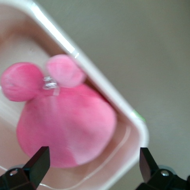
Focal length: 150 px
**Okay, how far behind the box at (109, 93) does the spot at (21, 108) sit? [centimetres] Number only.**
7.8

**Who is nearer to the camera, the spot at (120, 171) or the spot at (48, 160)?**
spot at (48, 160)

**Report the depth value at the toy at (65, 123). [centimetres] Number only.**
25.5

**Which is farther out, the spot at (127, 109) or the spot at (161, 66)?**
spot at (161, 66)

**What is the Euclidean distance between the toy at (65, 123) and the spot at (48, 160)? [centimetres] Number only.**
10.7

